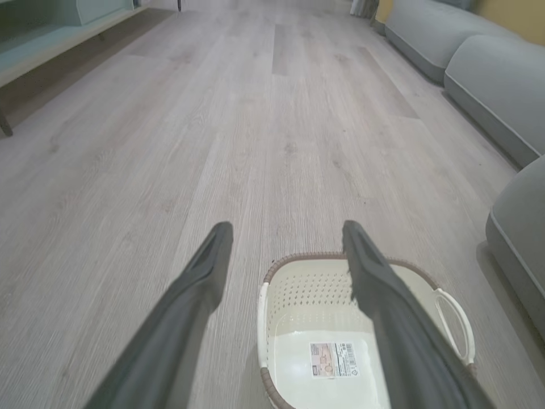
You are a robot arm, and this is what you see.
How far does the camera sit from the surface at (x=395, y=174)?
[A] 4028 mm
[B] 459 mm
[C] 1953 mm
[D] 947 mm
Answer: [D]
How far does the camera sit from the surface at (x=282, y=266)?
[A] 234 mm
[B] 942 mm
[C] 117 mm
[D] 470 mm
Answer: [D]
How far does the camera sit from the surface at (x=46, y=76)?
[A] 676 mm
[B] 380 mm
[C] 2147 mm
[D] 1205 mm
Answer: [D]
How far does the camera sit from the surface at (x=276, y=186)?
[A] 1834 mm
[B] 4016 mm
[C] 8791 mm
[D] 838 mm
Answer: [D]
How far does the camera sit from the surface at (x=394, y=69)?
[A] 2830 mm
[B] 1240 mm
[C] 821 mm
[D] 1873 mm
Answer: [D]
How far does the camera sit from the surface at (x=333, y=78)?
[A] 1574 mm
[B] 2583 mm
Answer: [A]
